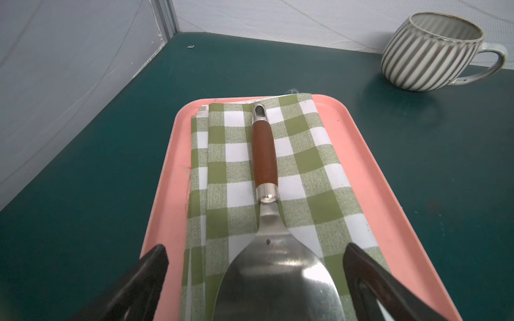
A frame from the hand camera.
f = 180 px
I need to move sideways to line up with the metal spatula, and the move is 1.4 centimetres to the right.
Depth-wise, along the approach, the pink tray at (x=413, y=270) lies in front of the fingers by 2.6 centimetres.
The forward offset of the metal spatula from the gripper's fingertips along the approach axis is 0.6 centimetres.
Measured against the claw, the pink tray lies right.
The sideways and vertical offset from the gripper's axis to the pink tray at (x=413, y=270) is 12.5 centimetres to the right and 5.2 centimetres down.
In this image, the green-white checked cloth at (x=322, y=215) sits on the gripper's right.
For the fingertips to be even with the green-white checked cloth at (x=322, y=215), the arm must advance 5.3 centimetres.
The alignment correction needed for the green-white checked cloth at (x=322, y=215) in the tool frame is 5.8 centimetres to the right and 2.5 centimetres down.
